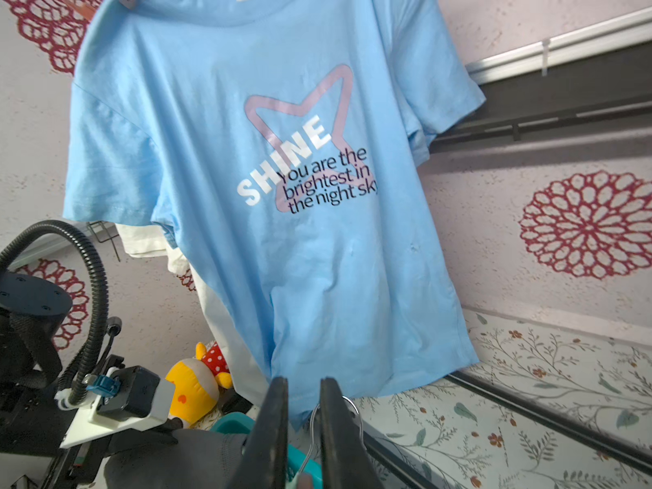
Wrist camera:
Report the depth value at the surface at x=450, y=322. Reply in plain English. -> The surface at x=450, y=322 sits 455 mm from the camera.
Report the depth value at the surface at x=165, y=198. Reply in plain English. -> The surface at x=165, y=198 sits 300 mm from the camera.
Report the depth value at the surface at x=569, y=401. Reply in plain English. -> The surface at x=569, y=401 sits 409 mm from the camera.
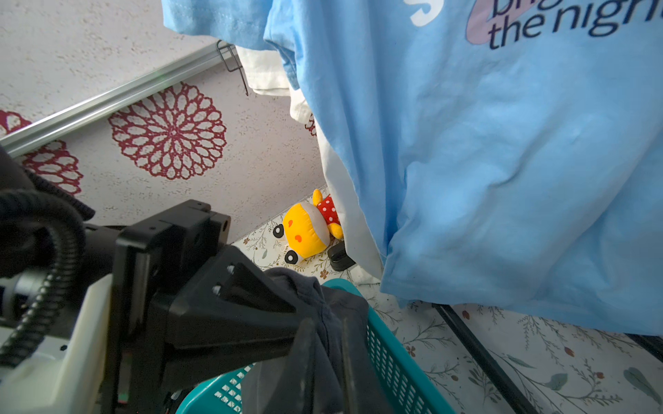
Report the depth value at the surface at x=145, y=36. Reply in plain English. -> The surface at x=145, y=36 sits 410 mm from the camera.
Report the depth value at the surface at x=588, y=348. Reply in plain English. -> The surface at x=588, y=348 sits 282 mm from the camera.
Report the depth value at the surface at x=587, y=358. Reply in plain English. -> The surface at x=587, y=358 sits 276 mm from the camera.
